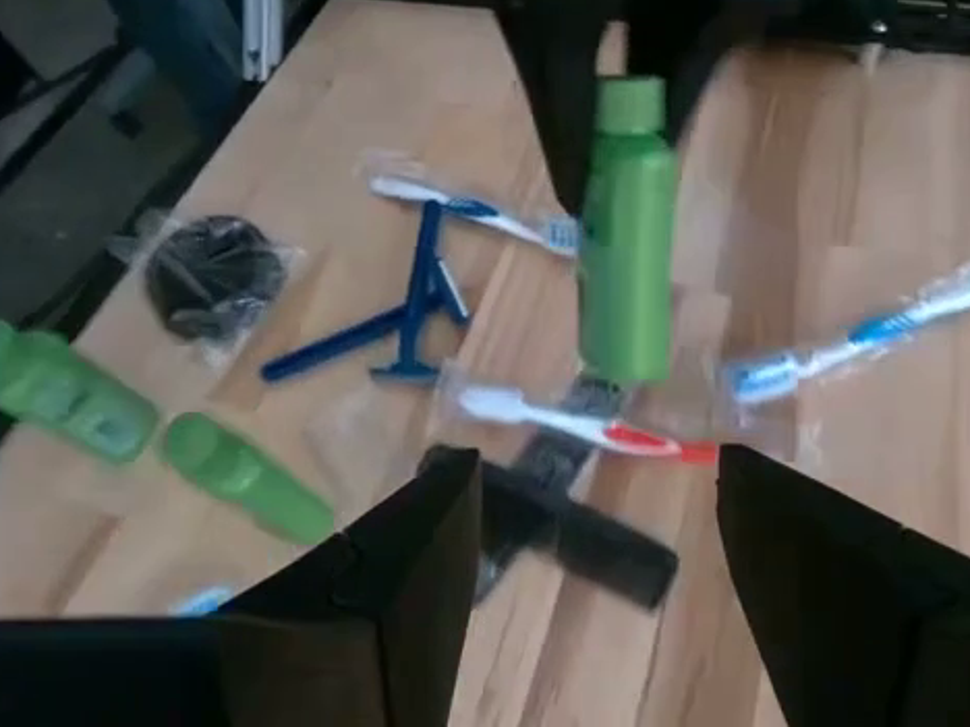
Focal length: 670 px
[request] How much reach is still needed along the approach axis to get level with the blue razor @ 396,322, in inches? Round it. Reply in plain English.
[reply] The gripper's remaining advance to be level with the blue razor @ 396,322 is 10in.
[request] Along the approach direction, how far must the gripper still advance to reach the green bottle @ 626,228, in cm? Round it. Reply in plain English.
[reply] Depth-wise, along the approach, the green bottle @ 626,228 lies in front of the fingers by 12cm.
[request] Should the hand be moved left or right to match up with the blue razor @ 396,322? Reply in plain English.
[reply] Aligning the TCP with the blue razor @ 396,322 requires a shift to the left.
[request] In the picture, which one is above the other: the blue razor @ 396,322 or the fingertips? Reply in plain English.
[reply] In the picture, the blue razor @ 396,322 is above the fingertips.
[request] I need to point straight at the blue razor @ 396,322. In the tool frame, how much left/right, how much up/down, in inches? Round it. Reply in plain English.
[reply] Aligning the claw with the blue razor @ 396,322 in the gripper frame takes 4in left and 2in down.
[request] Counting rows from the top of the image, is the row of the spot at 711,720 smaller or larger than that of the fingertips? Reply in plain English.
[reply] The row number is larger for the spot at 711,720.
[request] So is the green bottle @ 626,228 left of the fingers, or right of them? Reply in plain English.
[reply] Relative to my fingers, the green bottle @ 626,228 is on my right.
